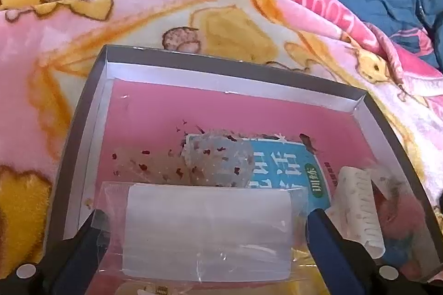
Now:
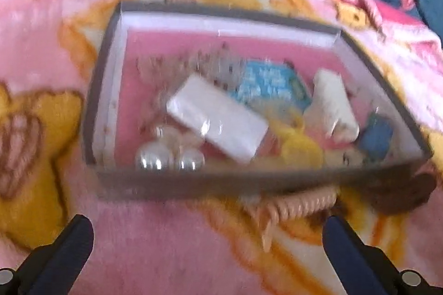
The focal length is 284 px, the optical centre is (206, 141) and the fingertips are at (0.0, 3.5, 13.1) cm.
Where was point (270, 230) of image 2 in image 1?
out of view
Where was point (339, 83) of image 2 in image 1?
[363, 175]
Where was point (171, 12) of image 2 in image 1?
[168, 64]
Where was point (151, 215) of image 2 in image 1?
out of view
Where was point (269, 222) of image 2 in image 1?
out of view
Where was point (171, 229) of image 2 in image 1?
out of view
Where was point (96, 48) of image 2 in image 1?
[71, 108]
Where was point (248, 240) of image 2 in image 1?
out of view
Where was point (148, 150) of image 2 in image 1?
out of view
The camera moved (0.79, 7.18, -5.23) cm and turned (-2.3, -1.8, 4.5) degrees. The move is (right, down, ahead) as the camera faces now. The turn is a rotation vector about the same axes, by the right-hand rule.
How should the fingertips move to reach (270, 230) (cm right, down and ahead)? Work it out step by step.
Match in image 1: out of view, so can't triangulate
Estimated depth ≈ 17.6 cm
Right of the camera ≈ 4.2 cm
Down from the camera ≈ 5.8 cm
Offset = (right, down, depth) - fingertips = (4.2, 5.8, 17.6) - (0.0, 3.5, 13.1) = (4.2, 2.3, 4.5) cm
Between the fingers? no
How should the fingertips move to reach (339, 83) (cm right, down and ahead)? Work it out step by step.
Match in image 1: (363, 175)
Lens distortion: too large to triangulate
Estimated depth ≈ 24.5 cm
Right of the camera ≈ 12.7 cm
Down from the camera ≈ -5.5 cm
Offset = (right, down, depth) - fingertips = (12.7, -5.5, 24.5) - (0.0, 3.5, 13.1) = (12.7, -9.0, 11.4) cm
Between the fingers? no
